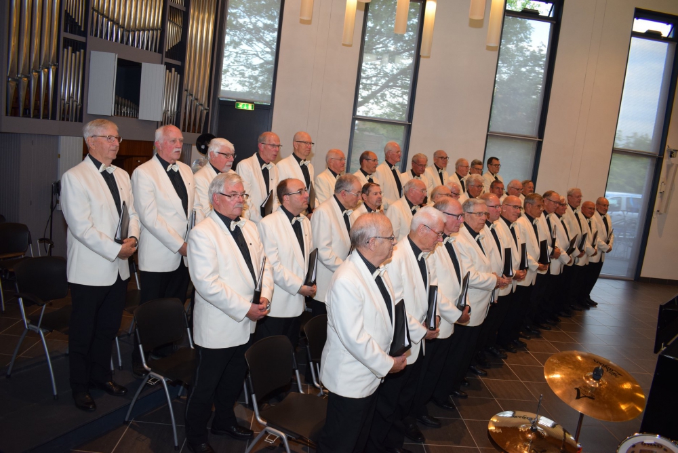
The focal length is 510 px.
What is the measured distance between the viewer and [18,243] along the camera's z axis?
19.4 ft

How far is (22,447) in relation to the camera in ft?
10.8

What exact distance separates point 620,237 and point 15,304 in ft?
39.3

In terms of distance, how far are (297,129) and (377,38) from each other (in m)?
2.48

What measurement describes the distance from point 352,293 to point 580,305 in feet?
25.4

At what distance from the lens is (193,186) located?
15.8 feet

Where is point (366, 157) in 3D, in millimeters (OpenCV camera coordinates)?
(378, -948, 7086)

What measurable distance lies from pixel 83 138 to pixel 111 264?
3.90 metres

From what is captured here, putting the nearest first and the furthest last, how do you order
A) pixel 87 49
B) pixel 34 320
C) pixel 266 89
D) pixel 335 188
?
pixel 34 320, pixel 335 188, pixel 87 49, pixel 266 89

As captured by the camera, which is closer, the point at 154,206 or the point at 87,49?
the point at 154,206

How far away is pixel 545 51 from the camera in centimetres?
1119

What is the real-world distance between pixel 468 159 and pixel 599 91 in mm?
3407

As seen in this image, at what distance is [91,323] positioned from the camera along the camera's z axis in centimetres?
387

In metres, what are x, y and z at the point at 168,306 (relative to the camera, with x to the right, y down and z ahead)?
(-1.32, 0.61, 3.97)

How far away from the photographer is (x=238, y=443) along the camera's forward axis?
3.86 meters

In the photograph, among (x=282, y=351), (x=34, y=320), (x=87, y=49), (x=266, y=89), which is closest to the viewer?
(x=282, y=351)

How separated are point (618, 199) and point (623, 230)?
0.76 m

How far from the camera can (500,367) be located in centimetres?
604

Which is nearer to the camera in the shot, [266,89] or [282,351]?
[282,351]

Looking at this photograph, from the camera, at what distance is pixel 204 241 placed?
3355 mm

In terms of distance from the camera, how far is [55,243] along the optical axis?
22.9 ft

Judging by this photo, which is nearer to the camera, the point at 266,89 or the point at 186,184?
the point at 186,184

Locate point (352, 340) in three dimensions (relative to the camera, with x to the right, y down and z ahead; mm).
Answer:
(78, 643, 2895)
